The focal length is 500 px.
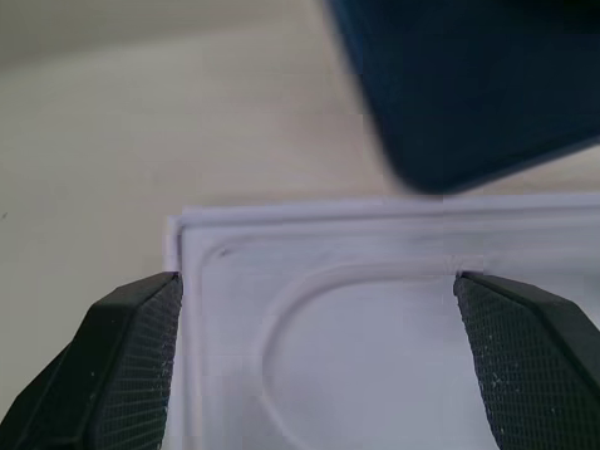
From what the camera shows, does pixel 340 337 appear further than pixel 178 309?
Yes

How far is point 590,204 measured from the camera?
17.7 centimetres

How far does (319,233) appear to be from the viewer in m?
0.160

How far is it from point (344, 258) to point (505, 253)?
0.053 m

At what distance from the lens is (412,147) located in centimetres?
11.2

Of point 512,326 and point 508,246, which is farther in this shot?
point 508,246

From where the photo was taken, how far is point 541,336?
0.073 meters

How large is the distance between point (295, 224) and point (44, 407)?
0.358ft

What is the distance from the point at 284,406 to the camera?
0.129m

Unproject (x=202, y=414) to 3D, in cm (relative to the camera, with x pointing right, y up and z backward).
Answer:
(-2.6, -5.0, -12.6)

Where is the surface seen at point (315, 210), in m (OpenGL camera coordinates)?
(0.005, 0.005, -0.163)

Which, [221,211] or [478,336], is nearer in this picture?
[478,336]

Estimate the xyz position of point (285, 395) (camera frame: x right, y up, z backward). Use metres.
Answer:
(-0.004, -0.046, -0.131)

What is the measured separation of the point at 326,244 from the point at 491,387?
0.078 metres

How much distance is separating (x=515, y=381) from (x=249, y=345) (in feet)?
0.252

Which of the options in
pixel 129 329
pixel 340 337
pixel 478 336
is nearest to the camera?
pixel 129 329

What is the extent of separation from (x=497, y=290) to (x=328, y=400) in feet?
0.204

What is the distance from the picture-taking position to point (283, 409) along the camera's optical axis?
0.423 feet

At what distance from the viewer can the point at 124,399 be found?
0.213ft

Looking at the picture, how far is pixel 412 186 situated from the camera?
109 mm

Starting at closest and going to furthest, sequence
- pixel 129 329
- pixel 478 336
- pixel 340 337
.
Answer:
1. pixel 129 329
2. pixel 478 336
3. pixel 340 337

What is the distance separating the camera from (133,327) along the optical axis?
0.071 meters

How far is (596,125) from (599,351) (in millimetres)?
63
